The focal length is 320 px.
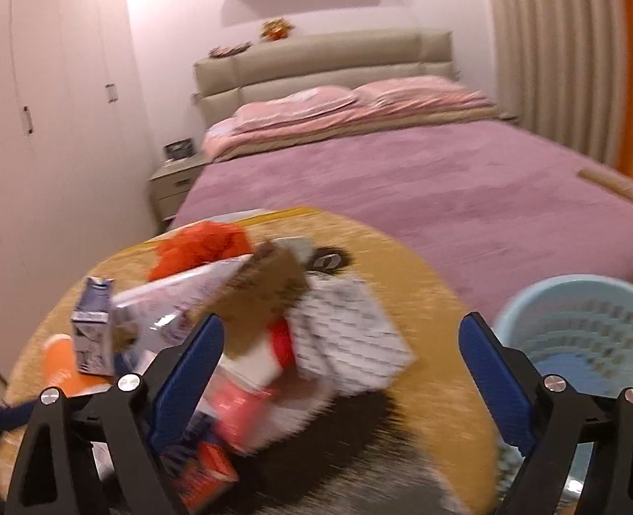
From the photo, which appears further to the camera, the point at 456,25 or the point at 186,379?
the point at 456,25

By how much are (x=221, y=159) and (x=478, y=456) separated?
5.387ft

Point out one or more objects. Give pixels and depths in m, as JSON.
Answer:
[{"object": "bed", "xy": [449, 208], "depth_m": 0.783}, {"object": "patterned white box", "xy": [351, 338], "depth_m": 0.221}]

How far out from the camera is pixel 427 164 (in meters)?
1.067

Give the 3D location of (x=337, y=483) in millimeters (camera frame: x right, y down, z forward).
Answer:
(9, 145, 166)

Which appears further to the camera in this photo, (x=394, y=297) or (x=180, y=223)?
(x=180, y=223)

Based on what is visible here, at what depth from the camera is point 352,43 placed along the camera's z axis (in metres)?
1.800

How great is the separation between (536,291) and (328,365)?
234 mm

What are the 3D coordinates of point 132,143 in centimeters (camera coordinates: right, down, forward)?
(-128.9, -75.0, 183.0)

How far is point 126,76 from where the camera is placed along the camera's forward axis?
5.496 ft

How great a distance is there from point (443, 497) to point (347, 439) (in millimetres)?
77

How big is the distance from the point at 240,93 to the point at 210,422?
212.8cm

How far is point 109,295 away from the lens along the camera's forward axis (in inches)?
10.92

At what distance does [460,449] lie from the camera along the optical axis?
0.165 m

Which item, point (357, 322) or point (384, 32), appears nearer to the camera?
point (357, 322)

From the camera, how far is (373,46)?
1.819 metres

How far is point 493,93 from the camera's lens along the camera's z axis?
2.166 meters

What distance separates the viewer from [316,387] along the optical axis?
0.231m
